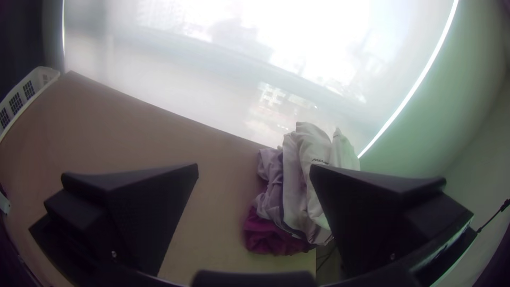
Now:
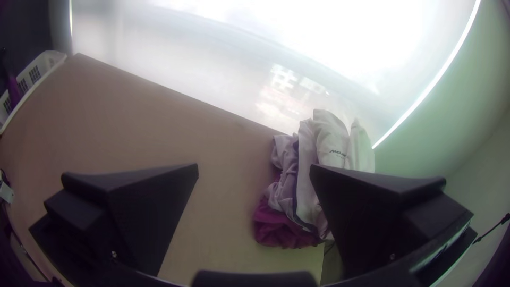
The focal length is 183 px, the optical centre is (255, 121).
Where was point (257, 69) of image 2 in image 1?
[242, 87]
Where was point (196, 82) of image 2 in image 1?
[184, 100]
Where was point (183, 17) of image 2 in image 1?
[171, 38]
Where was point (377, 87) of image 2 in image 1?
[359, 97]
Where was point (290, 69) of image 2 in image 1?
[276, 86]
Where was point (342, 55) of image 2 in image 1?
[323, 69]
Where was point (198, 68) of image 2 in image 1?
[187, 87]
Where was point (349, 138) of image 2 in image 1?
[331, 147]
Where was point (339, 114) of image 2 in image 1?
[323, 126]
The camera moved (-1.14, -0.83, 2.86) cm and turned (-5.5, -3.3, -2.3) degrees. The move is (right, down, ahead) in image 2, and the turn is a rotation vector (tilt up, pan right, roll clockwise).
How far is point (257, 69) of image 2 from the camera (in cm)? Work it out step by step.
In image 1: (242, 87)
Lens distortion: small
With the camera's turn undone = (242, 87) rotated by (5.5, 3.3, 2.3) degrees = (254, 68)
Disparity in x = 254 - 257 = -3 px, too small to triangulate
Depth ≈ 60.9 cm
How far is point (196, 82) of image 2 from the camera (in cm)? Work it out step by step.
In image 1: (184, 100)
Lens distortion: small
With the camera's turn undone = (184, 100) rotated by (5.5, 3.3, 2.3) degrees = (196, 80)
Disparity in y = 80 - 82 = -2 px, too small to triangulate
Depth ≈ 68.0 cm
